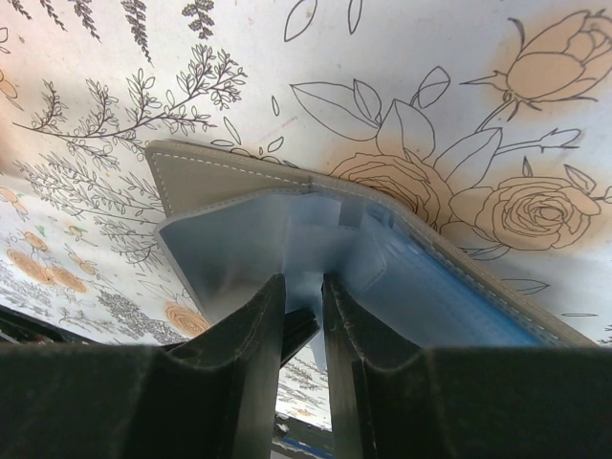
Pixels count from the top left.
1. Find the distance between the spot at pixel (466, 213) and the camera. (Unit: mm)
107 mm
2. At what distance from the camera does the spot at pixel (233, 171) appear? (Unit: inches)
5.1 in
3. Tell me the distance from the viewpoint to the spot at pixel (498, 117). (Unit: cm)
8.6 cm
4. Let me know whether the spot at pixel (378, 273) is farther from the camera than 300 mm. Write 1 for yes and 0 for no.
0
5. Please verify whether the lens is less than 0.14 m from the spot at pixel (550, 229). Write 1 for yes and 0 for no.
1
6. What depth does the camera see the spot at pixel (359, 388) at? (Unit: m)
0.063 m
